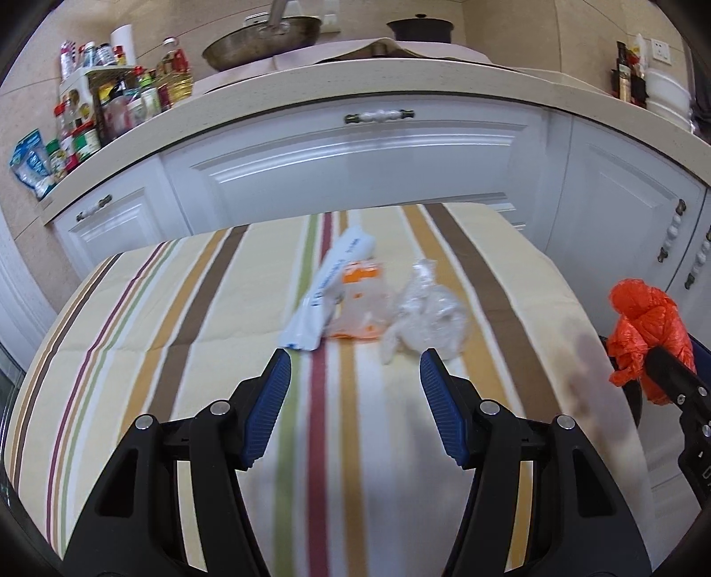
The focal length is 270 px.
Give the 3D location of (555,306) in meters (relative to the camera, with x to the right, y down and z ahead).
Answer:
(0.181, 0.018, 0.202)

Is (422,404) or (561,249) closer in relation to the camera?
(422,404)

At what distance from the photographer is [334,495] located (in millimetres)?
122

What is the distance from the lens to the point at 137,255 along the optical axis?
1.240 feet

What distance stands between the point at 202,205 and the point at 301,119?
0.244 metres

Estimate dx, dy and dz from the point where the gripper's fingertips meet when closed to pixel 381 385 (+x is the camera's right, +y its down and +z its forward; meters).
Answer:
(0.016, 0.032, 0.045)

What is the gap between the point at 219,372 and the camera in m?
0.194

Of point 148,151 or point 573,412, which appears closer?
point 573,412

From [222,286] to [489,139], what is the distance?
0.539 meters

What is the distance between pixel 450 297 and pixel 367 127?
0.367 meters

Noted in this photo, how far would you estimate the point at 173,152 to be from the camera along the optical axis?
35.8cm

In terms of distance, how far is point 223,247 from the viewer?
1.136 feet

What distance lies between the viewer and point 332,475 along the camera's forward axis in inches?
5.18

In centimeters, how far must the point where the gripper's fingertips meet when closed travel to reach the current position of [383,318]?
7.1

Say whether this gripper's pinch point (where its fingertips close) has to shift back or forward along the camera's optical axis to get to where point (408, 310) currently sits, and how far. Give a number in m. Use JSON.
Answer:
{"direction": "forward", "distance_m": 0.056}

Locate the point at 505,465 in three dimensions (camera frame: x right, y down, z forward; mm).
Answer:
(37, 45, 50)

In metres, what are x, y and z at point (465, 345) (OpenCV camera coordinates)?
(0.081, 0.043, 0.190)

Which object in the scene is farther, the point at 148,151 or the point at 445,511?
the point at 148,151

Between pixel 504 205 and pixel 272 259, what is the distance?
0.542 metres

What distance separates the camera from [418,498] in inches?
4.54

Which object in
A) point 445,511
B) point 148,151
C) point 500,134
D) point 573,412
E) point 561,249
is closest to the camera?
point 445,511

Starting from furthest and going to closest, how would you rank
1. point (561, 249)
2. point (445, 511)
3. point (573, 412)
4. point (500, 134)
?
point (561, 249)
point (500, 134)
point (573, 412)
point (445, 511)

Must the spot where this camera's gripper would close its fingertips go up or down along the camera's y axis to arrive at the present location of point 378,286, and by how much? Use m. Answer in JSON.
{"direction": "up", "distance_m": 0.035}

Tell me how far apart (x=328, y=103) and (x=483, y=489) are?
0.475 metres

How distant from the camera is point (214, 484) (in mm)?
45

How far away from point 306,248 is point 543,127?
58.6 centimetres

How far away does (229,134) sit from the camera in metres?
0.368
